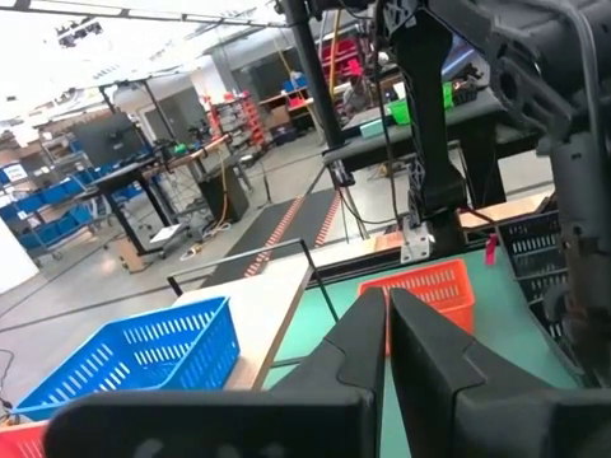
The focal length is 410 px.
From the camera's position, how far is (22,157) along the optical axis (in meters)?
4.57

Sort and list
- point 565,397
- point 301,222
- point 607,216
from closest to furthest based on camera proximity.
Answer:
1. point 565,397
2. point 607,216
3. point 301,222

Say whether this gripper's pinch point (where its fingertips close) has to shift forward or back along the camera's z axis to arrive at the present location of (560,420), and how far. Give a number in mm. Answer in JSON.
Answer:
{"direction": "back", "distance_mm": 75}

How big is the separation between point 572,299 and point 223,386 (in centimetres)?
27.8

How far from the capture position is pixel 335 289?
72.2cm

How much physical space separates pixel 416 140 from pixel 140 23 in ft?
15.56

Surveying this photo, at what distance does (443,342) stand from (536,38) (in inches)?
8.54

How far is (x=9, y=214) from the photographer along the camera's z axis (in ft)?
15.33

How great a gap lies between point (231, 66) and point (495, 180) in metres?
4.36

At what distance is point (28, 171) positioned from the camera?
4.62 metres

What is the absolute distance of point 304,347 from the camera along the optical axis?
0.61m

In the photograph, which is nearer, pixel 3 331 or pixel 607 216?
pixel 607 216

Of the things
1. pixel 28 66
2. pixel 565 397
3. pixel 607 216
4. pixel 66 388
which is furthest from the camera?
pixel 28 66

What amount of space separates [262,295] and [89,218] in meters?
5.08

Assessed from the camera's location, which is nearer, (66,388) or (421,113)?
(66,388)

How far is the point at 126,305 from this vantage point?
3.37 metres

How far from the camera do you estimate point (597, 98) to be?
0.631ft

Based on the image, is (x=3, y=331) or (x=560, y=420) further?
(x=3, y=331)

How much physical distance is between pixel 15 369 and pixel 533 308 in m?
3.69

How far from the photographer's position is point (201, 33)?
15.102 ft

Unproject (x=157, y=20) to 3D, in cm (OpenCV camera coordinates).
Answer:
(-152.7, -216.4, 445.3)

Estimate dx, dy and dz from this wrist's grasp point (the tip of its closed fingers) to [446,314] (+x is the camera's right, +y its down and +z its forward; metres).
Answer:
(0.145, 0.081, 0.363)

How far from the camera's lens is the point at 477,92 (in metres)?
1.01

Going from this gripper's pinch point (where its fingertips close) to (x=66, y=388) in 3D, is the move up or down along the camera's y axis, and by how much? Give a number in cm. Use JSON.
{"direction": "down", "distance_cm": 11.7}

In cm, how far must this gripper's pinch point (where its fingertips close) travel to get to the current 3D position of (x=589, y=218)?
16.0

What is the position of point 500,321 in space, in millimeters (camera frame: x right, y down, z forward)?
(244, 116, 491)

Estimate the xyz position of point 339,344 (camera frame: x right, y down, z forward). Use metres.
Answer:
(0.006, 0.020, 0.072)
